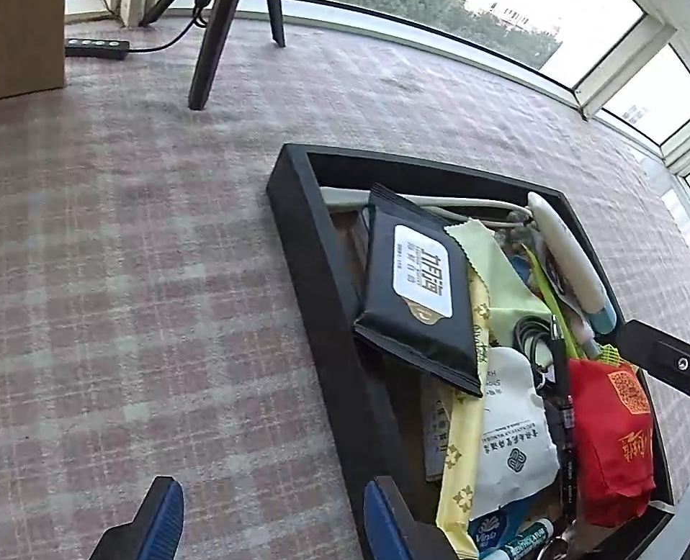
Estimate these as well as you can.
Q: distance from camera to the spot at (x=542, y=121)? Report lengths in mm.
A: Its depth is about 689 mm.
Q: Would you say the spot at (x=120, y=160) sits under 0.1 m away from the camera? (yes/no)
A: No.
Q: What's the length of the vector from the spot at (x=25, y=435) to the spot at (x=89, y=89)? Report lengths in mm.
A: Around 292 mm.
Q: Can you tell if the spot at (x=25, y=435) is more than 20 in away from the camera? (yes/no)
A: No.
